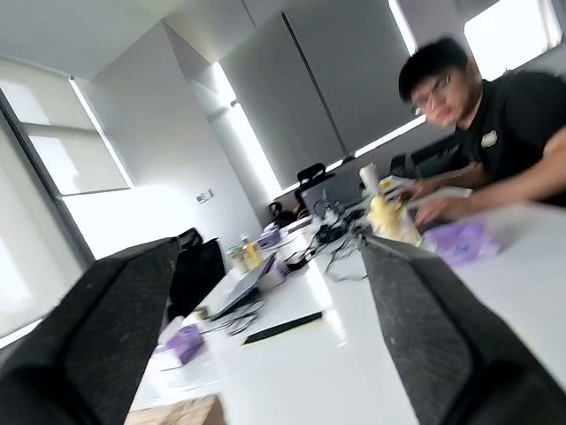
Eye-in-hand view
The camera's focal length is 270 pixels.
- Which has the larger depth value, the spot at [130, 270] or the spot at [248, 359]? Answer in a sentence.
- My answer is the spot at [248, 359].
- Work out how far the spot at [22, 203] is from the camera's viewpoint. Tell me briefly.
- About 1.612 metres from the camera.
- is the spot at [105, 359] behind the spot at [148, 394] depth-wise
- Nope
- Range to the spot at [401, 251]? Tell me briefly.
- Maybe 0.077 metres.
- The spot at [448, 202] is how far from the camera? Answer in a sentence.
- The depth is 0.719 metres.
